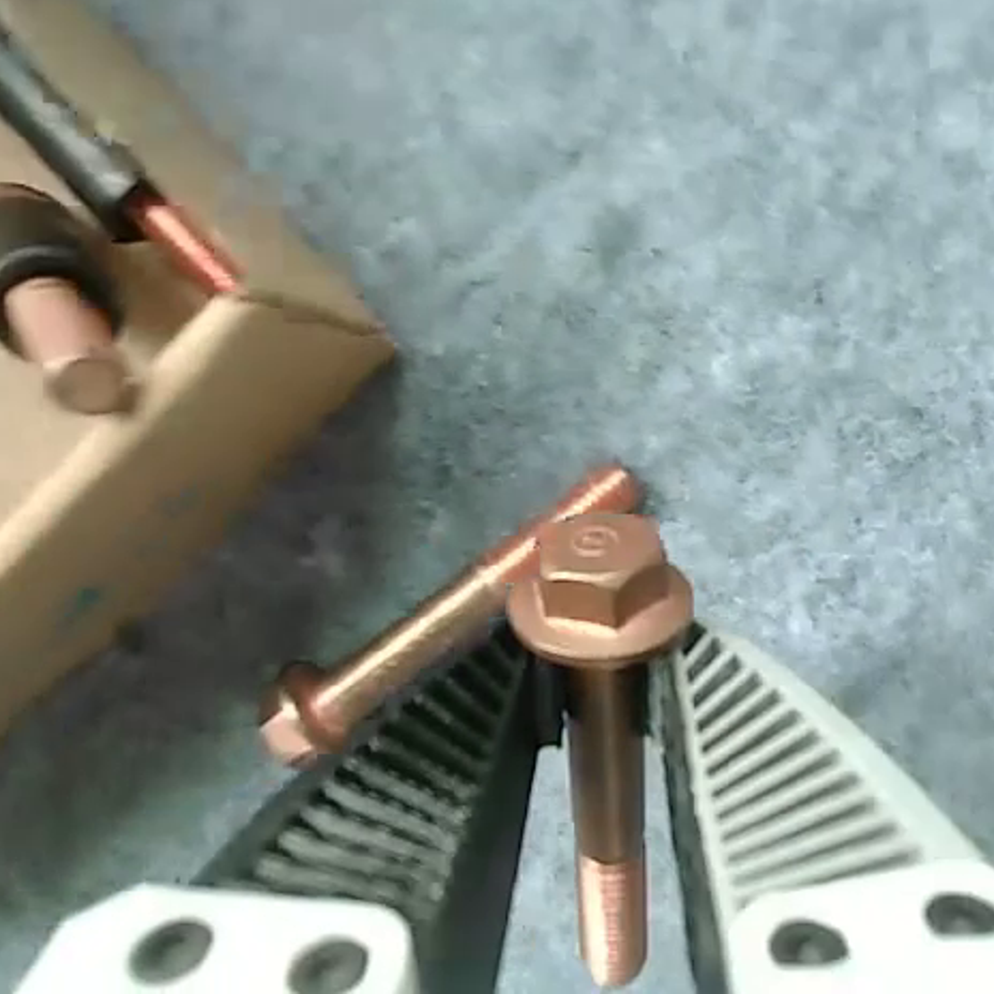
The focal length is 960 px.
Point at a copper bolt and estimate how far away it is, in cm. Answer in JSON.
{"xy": [313, 705], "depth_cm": 15.8}
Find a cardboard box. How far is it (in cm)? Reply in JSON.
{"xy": [76, 517], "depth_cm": 12.5}
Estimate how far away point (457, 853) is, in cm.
8.8
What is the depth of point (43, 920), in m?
0.181
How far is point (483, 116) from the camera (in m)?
0.161
